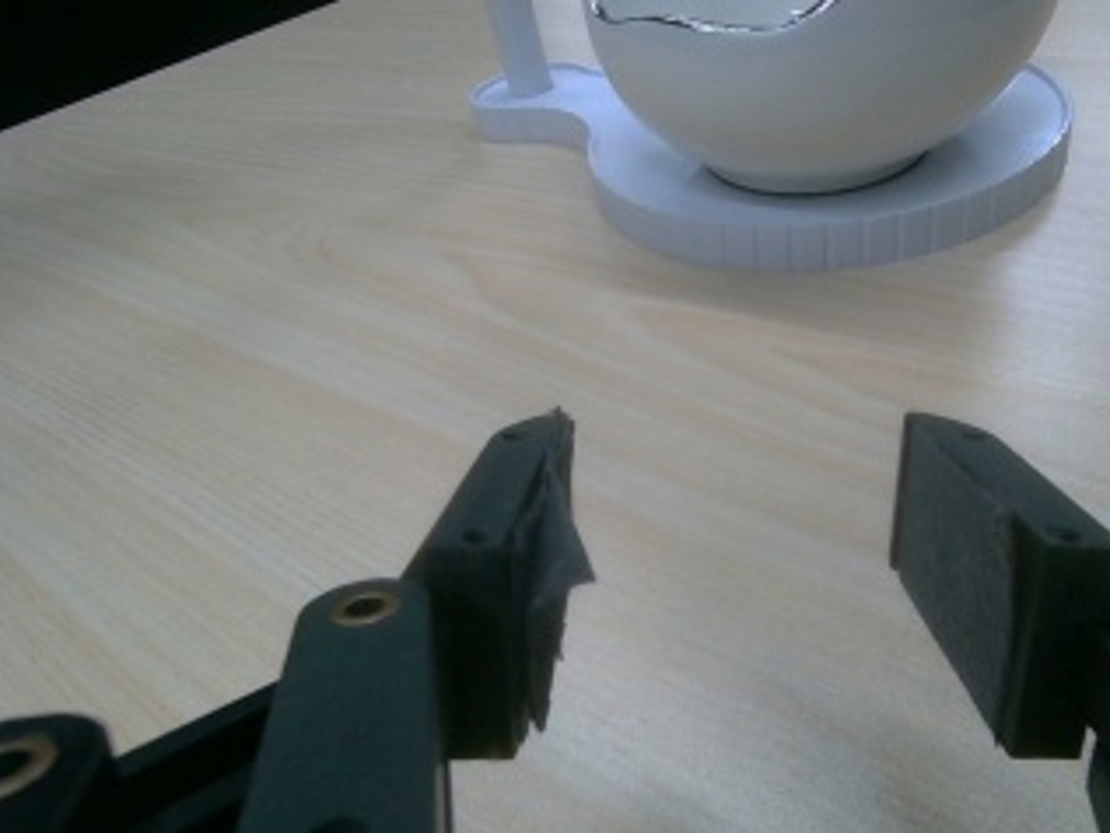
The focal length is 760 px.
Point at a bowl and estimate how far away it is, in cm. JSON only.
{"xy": [807, 96], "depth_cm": 18.7}
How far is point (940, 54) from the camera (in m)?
0.181
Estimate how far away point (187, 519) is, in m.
0.188
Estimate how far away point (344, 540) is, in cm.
17.4
